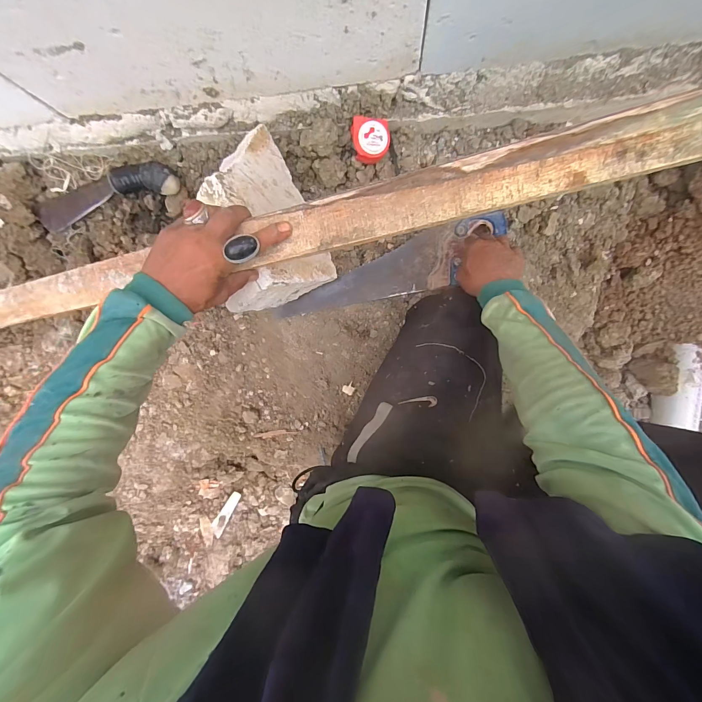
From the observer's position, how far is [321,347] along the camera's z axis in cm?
66.2

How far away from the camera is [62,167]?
618 mm

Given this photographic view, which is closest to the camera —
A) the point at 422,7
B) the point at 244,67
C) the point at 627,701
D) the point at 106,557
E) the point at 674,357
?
the point at 627,701

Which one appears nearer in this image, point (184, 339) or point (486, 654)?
point (486, 654)

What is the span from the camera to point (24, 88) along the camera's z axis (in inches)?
19.09

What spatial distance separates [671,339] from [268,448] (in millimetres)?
944

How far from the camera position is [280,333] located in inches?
25.96

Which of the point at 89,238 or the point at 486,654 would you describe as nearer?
the point at 486,654

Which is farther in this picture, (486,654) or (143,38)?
(143,38)

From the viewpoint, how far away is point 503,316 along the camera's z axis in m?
0.424

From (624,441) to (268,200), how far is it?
517 mm

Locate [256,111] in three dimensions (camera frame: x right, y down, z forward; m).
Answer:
(-0.159, -0.403, 0.540)

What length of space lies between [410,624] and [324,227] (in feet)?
1.174

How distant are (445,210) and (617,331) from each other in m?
0.666

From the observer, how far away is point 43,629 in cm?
20.7

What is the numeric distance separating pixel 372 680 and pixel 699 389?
0.958 meters

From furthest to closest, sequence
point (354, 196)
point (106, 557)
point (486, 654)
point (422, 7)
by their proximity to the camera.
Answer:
point (422, 7)
point (354, 196)
point (106, 557)
point (486, 654)

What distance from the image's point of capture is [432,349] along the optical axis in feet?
1.649

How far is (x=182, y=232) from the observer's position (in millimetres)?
350

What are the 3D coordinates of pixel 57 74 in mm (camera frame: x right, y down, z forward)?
(-425, -400, 465)

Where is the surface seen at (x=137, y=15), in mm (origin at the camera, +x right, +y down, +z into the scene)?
(-256, -402, 385)

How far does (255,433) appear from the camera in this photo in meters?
0.729

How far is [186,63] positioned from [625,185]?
78.1cm
